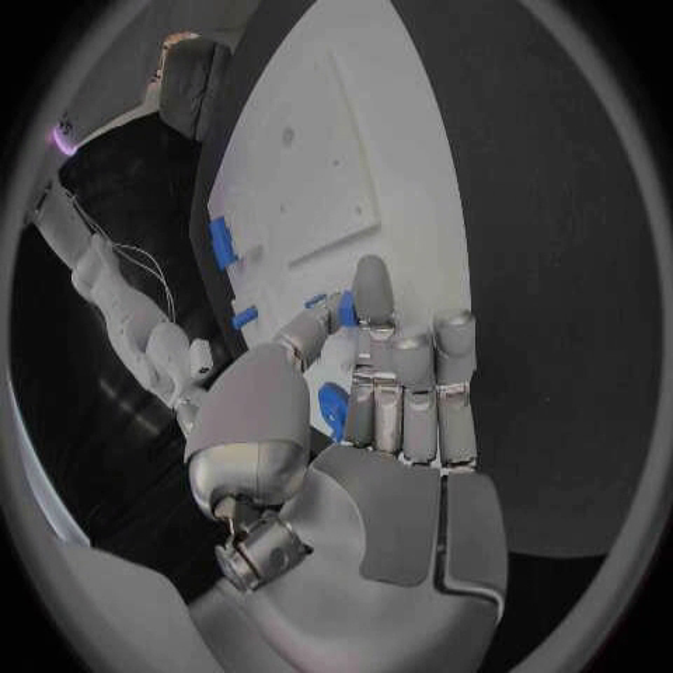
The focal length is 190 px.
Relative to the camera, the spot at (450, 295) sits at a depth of 10.4 cm.
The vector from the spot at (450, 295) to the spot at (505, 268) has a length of 3.7 cm.
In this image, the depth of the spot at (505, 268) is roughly 8.0 cm.
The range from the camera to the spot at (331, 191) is 11.6 cm.
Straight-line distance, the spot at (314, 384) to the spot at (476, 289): 20.6 cm.
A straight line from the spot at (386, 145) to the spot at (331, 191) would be 4.5 cm long.
